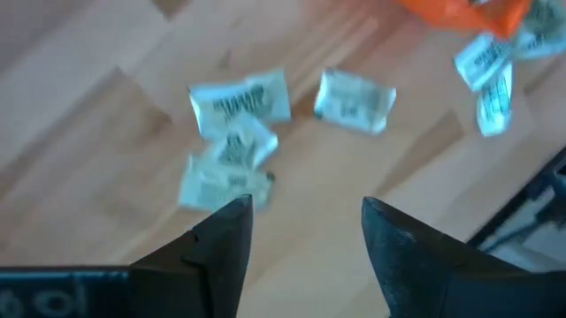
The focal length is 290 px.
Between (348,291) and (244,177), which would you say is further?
(348,291)

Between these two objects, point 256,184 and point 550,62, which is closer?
point 256,184

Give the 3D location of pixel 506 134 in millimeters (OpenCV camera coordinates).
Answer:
(209, -25, 267)

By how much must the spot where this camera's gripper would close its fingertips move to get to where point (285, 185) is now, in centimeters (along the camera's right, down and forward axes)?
(-1.0, -0.1, 10.6)

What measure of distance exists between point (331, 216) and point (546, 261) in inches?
8.59

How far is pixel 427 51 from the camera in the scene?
22.0 centimetres

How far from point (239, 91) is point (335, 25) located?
0.080m

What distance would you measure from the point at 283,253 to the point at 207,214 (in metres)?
0.070

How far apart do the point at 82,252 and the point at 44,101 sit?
0.097 m

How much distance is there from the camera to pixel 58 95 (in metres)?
0.160

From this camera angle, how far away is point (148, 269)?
0.138 ft

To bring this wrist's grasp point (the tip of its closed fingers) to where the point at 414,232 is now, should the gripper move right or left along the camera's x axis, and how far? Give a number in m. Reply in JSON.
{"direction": "right", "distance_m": 0.024}

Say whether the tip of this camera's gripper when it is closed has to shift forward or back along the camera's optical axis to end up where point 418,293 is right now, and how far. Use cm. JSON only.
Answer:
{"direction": "back", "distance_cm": 3.9}

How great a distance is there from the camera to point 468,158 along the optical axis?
26.1cm

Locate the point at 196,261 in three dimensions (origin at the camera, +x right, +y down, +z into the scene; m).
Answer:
(-0.019, 0.021, 0.060)

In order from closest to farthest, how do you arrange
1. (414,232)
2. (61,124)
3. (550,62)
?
1. (414,232)
2. (61,124)
3. (550,62)

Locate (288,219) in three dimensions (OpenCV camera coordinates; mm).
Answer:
(3, 45, 224)

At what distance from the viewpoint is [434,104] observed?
0.235 metres

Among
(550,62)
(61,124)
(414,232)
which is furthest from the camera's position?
(550,62)

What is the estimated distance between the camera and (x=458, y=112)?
0.244 meters

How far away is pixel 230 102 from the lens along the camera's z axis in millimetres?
186

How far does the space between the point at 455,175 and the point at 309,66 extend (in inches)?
6.83

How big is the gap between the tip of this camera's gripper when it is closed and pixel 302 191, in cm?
11.1

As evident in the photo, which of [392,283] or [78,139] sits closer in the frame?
[392,283]

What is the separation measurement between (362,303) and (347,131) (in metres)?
0.169

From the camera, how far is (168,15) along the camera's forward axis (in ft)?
0.542

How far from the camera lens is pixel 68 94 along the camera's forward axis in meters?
0.161
